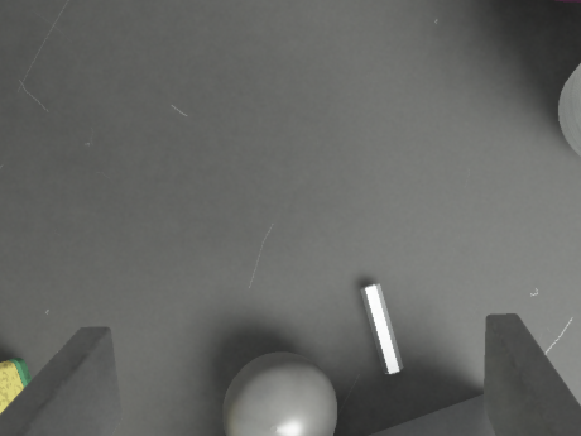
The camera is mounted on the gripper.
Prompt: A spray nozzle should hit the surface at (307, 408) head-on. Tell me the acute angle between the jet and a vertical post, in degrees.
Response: Roughly 36 degrees

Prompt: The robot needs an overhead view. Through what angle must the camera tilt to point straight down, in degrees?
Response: Roughly 6 degrees

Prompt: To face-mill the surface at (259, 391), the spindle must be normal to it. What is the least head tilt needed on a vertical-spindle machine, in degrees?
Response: Roughly 37 degrees

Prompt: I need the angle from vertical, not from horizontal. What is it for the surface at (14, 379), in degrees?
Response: Roughly 3 degrees

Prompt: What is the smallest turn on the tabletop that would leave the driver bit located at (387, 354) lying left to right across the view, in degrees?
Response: Roughly 75 degrees

